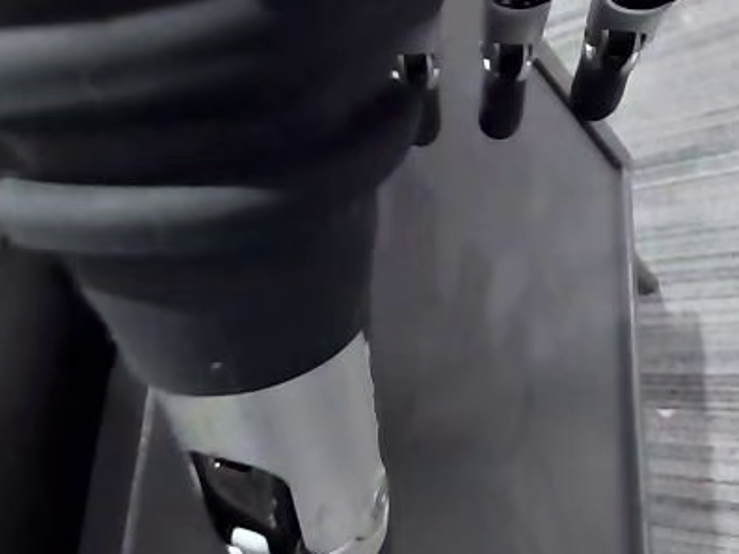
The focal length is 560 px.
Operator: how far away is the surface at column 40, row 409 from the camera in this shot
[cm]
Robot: roughly 10.3 cm
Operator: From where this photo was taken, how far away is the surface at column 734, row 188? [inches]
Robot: roughly 23.1 in
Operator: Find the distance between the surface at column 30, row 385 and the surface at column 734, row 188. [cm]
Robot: roughly 67.9 cm
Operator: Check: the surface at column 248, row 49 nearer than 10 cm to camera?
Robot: yes
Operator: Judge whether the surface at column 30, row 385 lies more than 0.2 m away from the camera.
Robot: no
